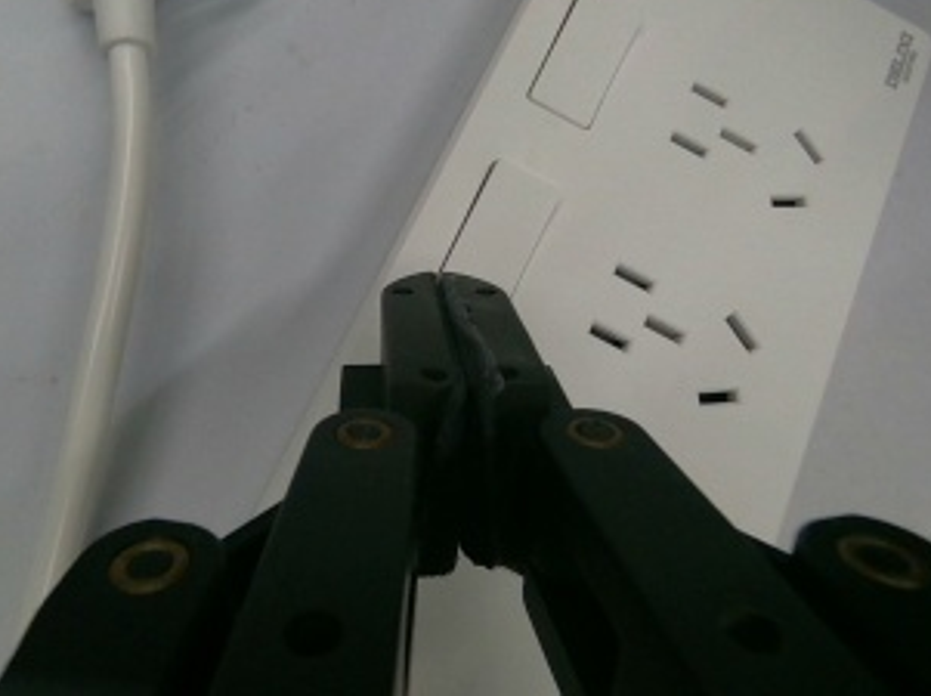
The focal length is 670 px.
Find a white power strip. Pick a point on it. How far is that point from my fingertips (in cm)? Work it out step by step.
Where the fingertips would meet: at (453, 337), depth ≈ 11.2 cm
White power strip: at (660, 187), depth ≈ 13.2 cm
Forward = object depth - fingertip depth = 13.2 - 11.2 = 2.0 cm
Right of the fingertips ≈ 4.3 cm
Down from the fingertips ≈ -2.9 cm
Straight-line distance = sqrt(forward^2 + right^2 + down^2) = sqrt(2.0^2 + 4.3^2 + (-2.9)^2) = 5.6 cm
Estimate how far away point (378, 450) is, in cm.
7.1
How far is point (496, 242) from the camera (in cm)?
12.4
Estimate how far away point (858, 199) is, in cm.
13.8
